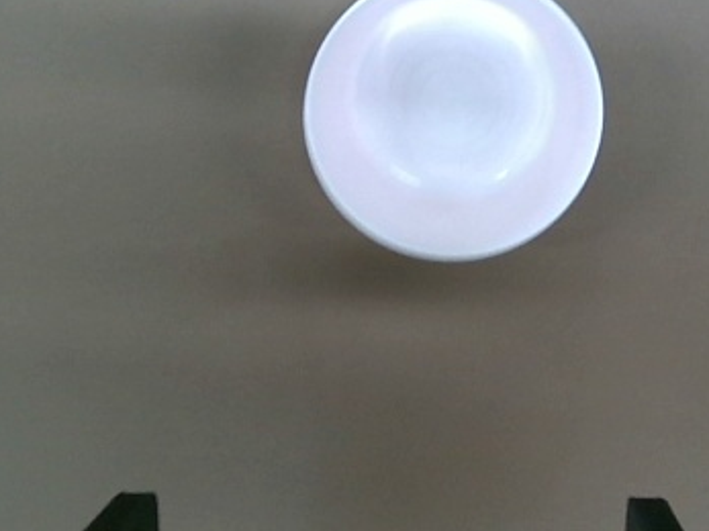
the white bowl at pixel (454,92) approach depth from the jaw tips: 0.197 metres.
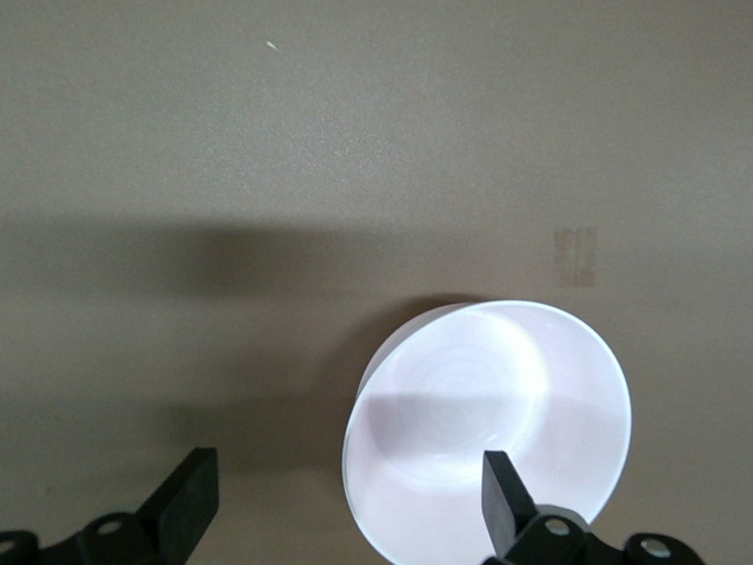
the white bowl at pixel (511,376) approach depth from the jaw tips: 0.059 metres.
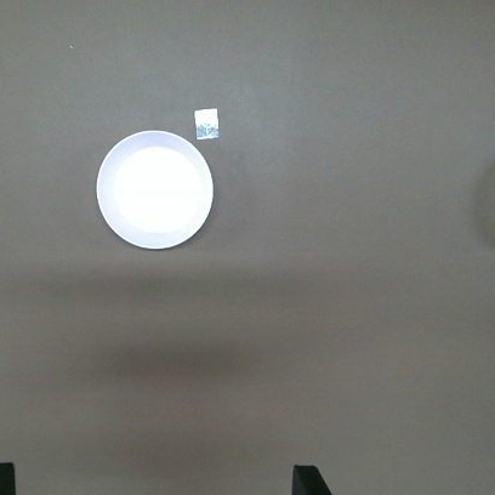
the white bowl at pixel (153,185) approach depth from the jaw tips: 0.375 metres.
